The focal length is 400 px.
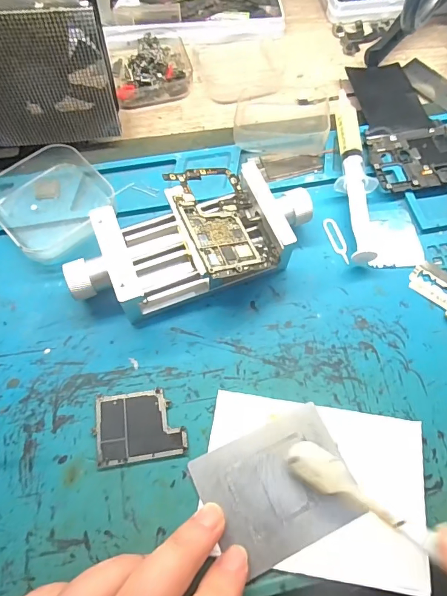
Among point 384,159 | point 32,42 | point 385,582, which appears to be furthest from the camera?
point 384,159

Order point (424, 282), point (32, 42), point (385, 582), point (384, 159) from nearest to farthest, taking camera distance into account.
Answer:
point (385, 582) < point (32, 42) < point (424, 282) < point (384, 159)

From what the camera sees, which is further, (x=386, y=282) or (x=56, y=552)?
(x=386, y=282)

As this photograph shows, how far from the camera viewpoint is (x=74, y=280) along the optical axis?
204mm

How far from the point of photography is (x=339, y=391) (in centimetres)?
21.0

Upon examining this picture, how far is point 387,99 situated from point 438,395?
0.691 feet

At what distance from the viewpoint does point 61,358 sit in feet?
0.697

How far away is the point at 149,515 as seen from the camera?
0.186m

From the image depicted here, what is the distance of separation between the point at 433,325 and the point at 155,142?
21.2 centimetres

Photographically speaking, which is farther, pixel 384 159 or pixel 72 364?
pixel 384 159

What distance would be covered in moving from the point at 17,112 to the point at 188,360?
0.177m

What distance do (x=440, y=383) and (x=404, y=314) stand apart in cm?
4.1

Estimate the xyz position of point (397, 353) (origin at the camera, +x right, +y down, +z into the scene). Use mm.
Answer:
(95, 30, 219)

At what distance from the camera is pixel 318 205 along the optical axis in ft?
0.843

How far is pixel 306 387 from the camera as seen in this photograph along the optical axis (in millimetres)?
210

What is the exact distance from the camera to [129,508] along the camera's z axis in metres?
0.187

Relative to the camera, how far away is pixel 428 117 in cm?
28.4

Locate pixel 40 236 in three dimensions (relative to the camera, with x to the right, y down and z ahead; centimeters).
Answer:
(-10.6, -3.6, 23.3)

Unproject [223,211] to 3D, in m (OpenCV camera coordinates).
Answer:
(0.000, -0.047, 0.219)

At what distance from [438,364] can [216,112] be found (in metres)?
0.223

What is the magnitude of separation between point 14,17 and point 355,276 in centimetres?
22.1

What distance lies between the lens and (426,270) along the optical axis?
0.238 meters

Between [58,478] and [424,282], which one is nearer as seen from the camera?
[58,478]
